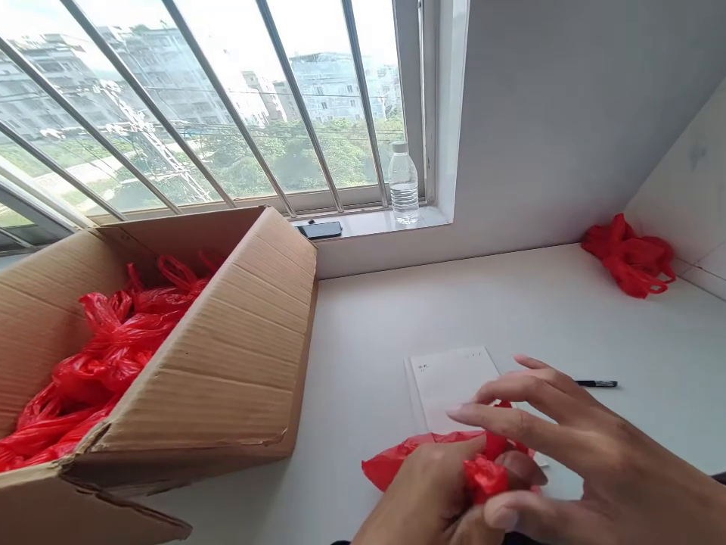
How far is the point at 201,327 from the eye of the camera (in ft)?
0.869

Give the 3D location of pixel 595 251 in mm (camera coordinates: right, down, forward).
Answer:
(630, -78, 539)

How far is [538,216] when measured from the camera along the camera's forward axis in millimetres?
565

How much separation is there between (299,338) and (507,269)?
0.530 meters

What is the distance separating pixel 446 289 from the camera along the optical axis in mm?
596

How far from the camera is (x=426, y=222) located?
606 millimetres

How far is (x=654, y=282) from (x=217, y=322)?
786 millimetres

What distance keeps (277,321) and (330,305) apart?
31.3 centimetres

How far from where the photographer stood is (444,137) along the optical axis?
0.507 meters

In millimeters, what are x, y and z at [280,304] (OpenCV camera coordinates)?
(-111, 60, 369)

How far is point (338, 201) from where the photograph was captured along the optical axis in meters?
0.679

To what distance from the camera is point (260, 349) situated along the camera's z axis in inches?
12.00

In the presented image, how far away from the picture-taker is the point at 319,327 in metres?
0.668

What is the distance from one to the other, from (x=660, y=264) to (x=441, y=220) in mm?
567

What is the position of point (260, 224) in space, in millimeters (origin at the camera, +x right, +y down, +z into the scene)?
(-163, -105, 438)

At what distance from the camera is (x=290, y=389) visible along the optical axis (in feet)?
1.029
